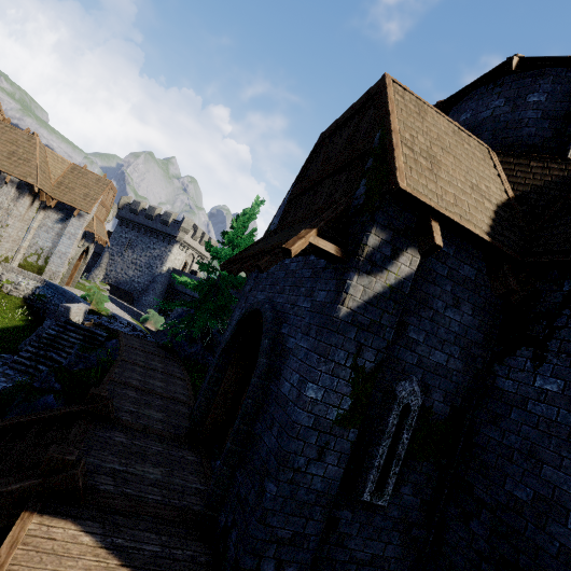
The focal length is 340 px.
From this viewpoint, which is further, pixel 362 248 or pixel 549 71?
pixel 549 71

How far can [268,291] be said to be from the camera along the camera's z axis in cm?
826

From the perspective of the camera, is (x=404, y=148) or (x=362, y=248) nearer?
(x=362, y=248)

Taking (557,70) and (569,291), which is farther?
(557,70)

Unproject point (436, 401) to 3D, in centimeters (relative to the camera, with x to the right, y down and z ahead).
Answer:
(242, 185, 559)

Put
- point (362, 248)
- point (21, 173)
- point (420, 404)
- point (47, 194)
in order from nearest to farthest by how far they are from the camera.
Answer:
point (362, 248) < point (420, 404) < point (21, 173) < point (47, 194)

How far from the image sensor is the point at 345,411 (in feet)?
15.8

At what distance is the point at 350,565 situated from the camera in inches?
202

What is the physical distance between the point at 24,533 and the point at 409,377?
5.48 meters

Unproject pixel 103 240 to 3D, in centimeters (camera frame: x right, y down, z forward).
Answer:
(-1573, -387, 2952)

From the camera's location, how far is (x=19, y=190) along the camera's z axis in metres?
21.1

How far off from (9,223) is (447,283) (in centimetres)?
2525

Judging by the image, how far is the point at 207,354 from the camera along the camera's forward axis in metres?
19.0

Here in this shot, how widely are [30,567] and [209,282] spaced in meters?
15.4

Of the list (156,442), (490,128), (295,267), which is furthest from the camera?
(490,128)

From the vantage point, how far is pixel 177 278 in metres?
17.7

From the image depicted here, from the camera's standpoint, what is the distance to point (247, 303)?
31.8 feet

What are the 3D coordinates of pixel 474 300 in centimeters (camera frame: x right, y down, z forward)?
(316, 24, 583)

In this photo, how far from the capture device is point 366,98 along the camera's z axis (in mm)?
7359

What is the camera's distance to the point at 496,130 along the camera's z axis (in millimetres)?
8654

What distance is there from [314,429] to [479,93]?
10048 mm

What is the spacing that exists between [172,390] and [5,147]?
67.2 ft

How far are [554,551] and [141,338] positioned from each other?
18.6 meters
